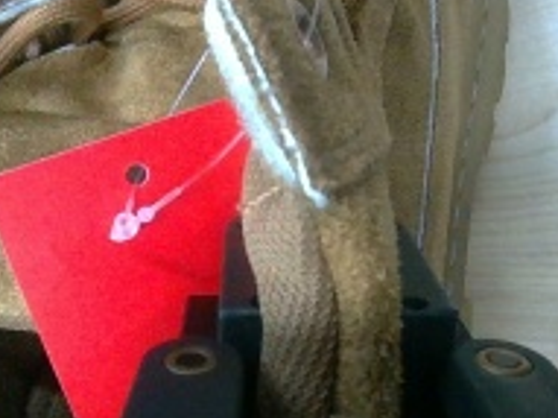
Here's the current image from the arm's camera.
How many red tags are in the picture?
One red tag

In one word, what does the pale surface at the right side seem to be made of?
Wood

Okay, how far behind the spot at pixel (x=276, y=270) does the spot at pixel (x=489, y=150) sit, in inches?
Approximately 6.1 inches

Tell which is farther away: the spot at pixel (x=556, y=168) or the red tag at (x=118, y=247).
The spot at pixel (x=556, y=168)

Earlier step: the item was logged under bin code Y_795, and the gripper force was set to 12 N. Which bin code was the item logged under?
The item was logged under bin code Y_795.

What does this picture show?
A brown suede-like item with stitched straps and a red tag lies on a pale surface, with black gripper parts at the bottom of the view.

